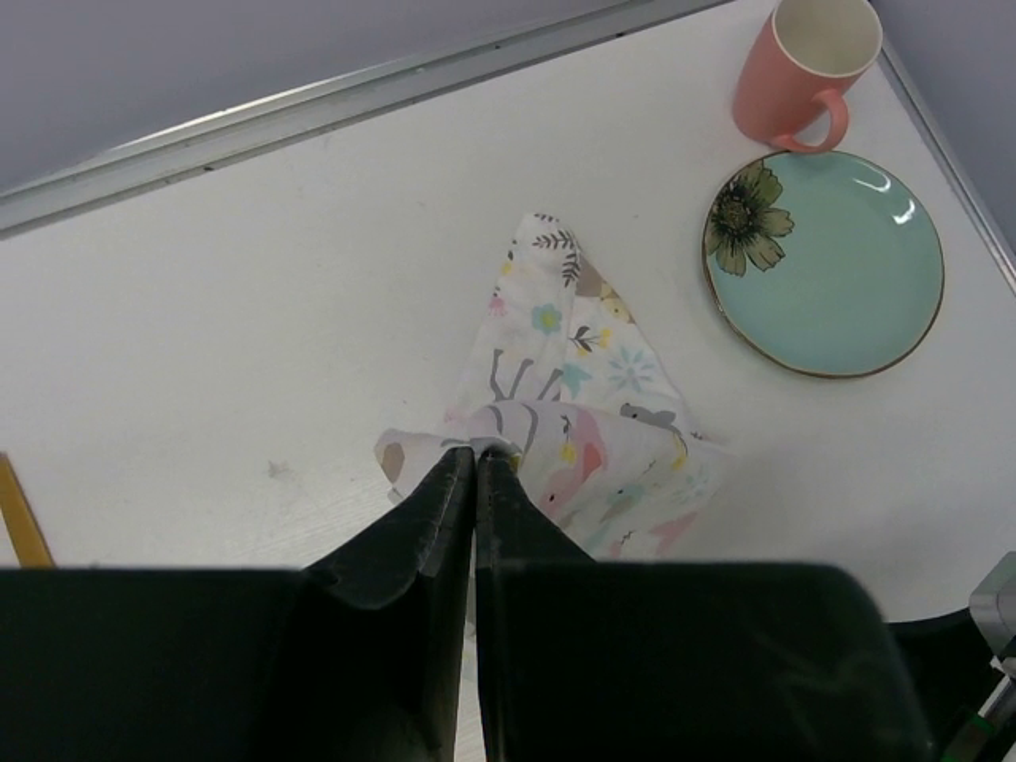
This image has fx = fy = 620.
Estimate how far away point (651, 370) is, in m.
0.490
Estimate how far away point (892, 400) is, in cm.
49.3
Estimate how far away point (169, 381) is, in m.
0.473
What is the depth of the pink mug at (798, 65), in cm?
45.9
